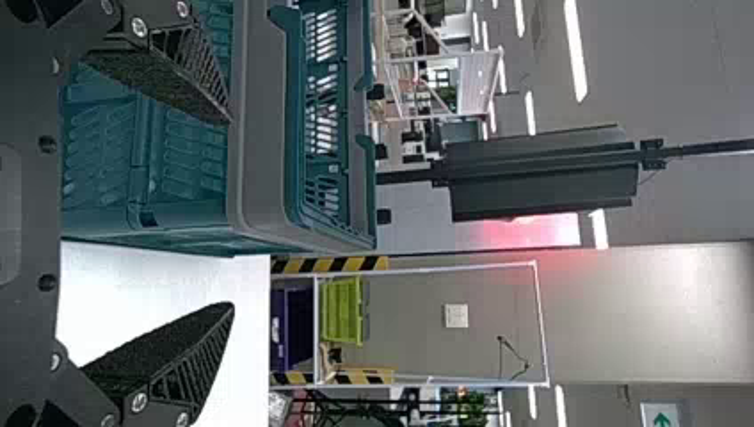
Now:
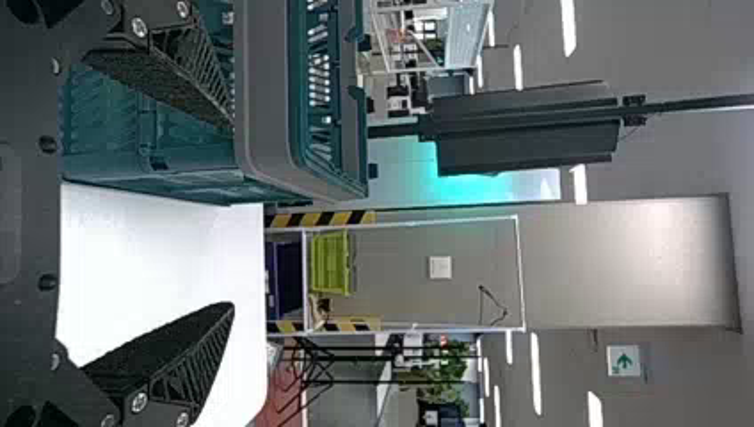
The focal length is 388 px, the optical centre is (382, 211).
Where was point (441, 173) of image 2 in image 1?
[456, 219]
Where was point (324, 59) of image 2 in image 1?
[332, 109]
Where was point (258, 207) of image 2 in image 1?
[264, 258]
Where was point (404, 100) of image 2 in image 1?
[418, 145]
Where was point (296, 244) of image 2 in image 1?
[307, 291]
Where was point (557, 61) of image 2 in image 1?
[570, 107]
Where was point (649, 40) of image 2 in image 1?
[662, 85]
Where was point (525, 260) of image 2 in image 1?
[546, 309]
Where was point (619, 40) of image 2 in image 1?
[631, 85]
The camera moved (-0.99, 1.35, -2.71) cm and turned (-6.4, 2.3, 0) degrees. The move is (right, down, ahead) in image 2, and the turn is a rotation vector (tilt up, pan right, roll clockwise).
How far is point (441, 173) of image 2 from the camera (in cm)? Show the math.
In image 1: (456, 219)
Lens distortion: small
Without the rotation = (456, 219) rotated by (6.4, -2.3, 0) degrees = (440, 176)
Disparity in y = 176 - 173 = 3 px, too small to triangulate
Depth ≈ 166.4 cm
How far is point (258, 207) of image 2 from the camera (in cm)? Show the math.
In image 1: (264, 258)
Lens distortion: small
Without the rotation = (264, 258) rotated by (6.4, -2.3, 0) degrees = (248, 215)
Disparity in x = 248 - 258 = -10 px
Pixels from centre = 248 - 382 = -134 px
Depth = (focal length · move right - pixels from centre · move ahead) / disparity = (388 · (-0.99) - (-134) · (-2.71)) / (-10) = (-384.12 - 363.14) / (-10) = -747.26 / (-10) = 74.7 cm
